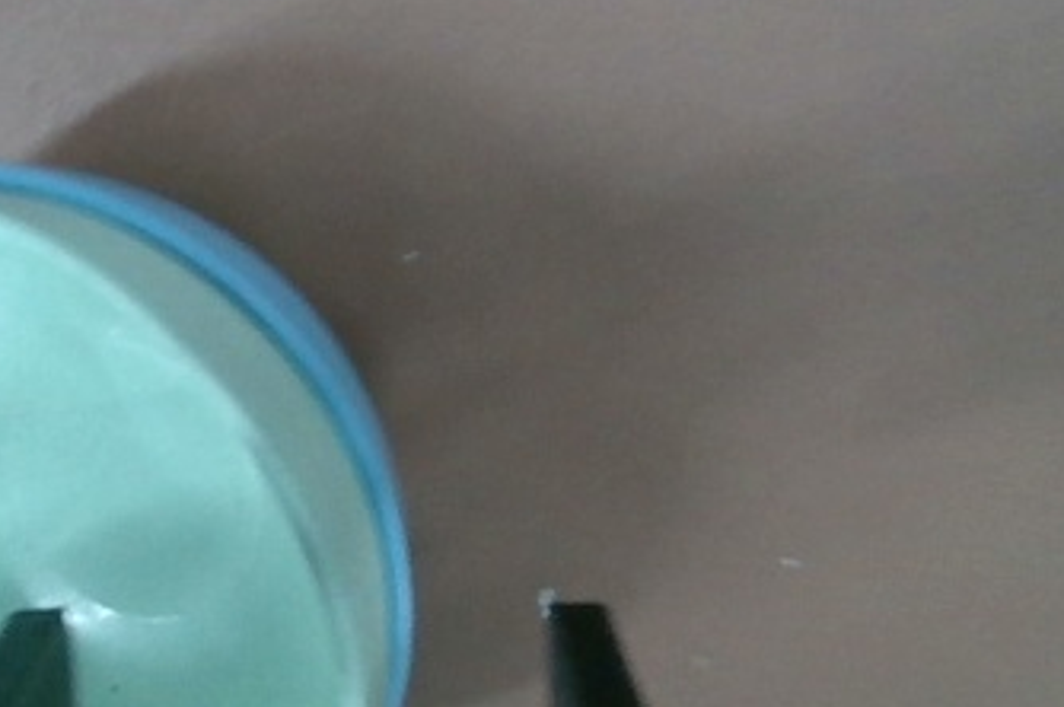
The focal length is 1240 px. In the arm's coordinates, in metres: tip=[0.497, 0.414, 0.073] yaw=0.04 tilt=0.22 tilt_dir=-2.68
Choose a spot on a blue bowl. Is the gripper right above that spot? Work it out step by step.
Blue bowl: at (358, 495)
Where the gripper would land: (396, 465)
Offset right in the image ≈ 0.003 m
Offset up in the image ≈ 0.014 m, ignoring height (the point only appears below the landing spot because of the viewpoint)
Image right, in the arm's axes = (cos(yaw), sin(yaw)) = (cos(0.04), sin(0.04)) = (0.999, 0.040)
Image up, in the arm's axes = (-sin(yaw), cos(yaw)) = (-0.040, 0.999)
Move = offset right · image right + offset up · image up = 0.003 · (0.999, 0.040) + 0.014 · (-0.040, 0.999) = (0.002, 0.014) m
Target = tip + move = (0.497, 0.414) + (0.002, 0.014) = (0.499, 0.428) m
Length of the move = √(0.002² + 0.014²) = 0.014 m
Lined up (within 0.02 m)? 0.014 < 0.02, so yes
